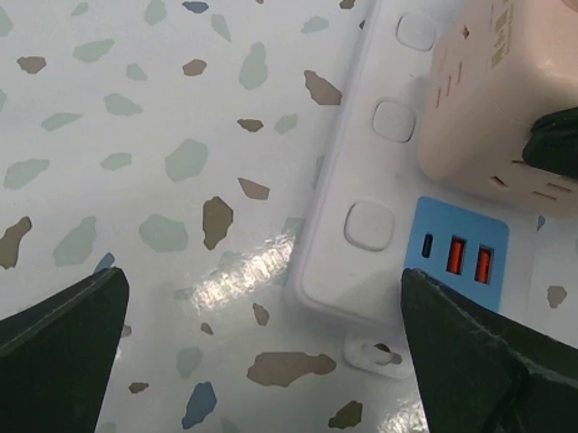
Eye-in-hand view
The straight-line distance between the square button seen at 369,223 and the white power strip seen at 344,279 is 2cm.
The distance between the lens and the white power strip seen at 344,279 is 15cm.
